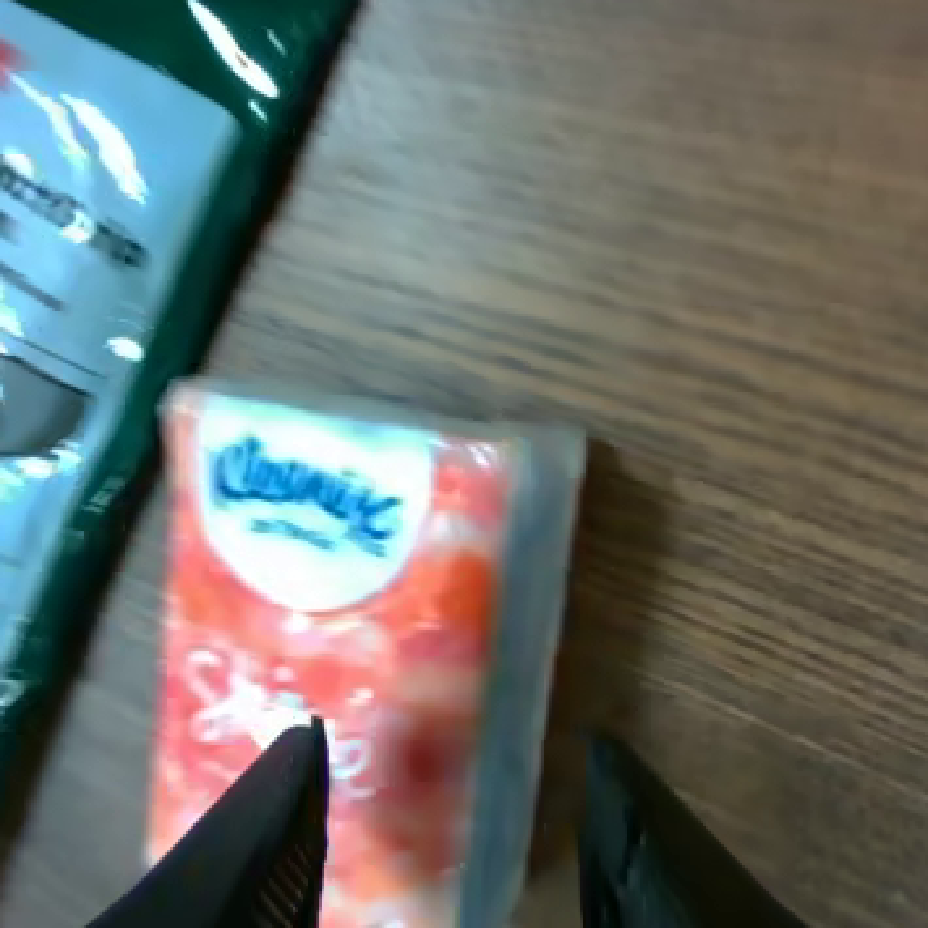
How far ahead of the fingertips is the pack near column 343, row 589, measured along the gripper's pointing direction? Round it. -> Approx. 2 centimetres
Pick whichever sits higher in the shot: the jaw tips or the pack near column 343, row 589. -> The pack near column 343, row 589
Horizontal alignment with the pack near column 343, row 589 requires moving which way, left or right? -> Left
